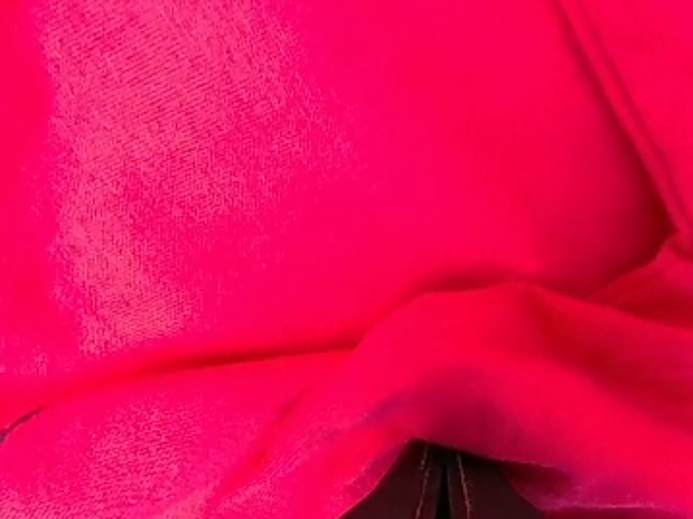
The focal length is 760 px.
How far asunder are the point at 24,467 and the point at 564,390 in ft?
0.295

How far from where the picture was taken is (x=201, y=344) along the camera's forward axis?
0.126 meters

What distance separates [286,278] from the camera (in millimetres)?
123

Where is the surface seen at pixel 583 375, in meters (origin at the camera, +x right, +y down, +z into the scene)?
(0.037, 0.018, 0.113)

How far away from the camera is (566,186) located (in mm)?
118

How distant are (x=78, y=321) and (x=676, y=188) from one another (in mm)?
96

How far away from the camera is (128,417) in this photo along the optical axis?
12.7 cm

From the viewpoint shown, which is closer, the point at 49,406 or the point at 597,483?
the point at 597,483

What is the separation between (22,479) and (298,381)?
0.163 ft

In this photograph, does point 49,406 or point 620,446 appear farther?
point 49,406

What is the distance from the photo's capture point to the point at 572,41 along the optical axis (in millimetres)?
111

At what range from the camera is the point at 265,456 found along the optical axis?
123 millimetres

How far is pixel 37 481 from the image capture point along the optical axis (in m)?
0.130

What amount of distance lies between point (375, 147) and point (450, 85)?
0.014m

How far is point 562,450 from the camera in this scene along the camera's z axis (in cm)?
11.0

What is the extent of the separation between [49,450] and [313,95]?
0.073 meters

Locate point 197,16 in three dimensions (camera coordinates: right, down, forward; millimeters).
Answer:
(-20, -34, 114)

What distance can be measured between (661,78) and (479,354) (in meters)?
0.048

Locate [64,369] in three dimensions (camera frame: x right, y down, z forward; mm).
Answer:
(-46, 18, 129)

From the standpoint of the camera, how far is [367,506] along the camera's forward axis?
0.315 feet
